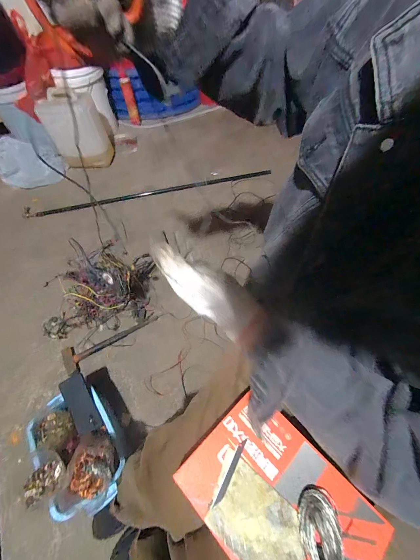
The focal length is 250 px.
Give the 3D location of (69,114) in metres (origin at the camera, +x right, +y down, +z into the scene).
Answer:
(-0.711, -0.830, 1.270)

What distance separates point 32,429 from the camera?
632 millimetres

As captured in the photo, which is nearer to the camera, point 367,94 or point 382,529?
point 367,94

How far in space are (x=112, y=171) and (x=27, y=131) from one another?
408 mm

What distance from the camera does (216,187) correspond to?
1.340 metres

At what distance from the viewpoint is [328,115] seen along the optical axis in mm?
255

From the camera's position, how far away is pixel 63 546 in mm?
658

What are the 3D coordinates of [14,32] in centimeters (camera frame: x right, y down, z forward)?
(-84.8, -106.7, 110.0)

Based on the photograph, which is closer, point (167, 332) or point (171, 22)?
point (171, 22)

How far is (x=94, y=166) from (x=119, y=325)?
997 mm

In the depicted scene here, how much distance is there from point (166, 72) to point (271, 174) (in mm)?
1188

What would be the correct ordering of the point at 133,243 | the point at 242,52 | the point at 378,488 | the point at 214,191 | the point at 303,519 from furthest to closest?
the point at 214,191
the point at 133,243
the point at 242,52
the point at 303,519
the point at 378,488

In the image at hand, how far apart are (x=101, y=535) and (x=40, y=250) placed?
1131mm

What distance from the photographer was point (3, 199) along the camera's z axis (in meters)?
1.214

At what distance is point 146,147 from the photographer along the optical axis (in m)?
1.551

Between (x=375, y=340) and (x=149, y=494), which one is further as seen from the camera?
(x=149, y=494)

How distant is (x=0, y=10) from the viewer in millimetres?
1042

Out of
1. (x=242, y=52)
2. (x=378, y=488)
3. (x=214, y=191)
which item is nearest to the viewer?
(x=378, y=488)

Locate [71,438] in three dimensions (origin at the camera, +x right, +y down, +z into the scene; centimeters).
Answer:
(-37.5, 43.1, 65.0)

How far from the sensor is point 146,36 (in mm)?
265

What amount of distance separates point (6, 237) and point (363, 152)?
4.681 feet

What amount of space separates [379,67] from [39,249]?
4.555 ft

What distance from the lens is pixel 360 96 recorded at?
22.5 centimetres
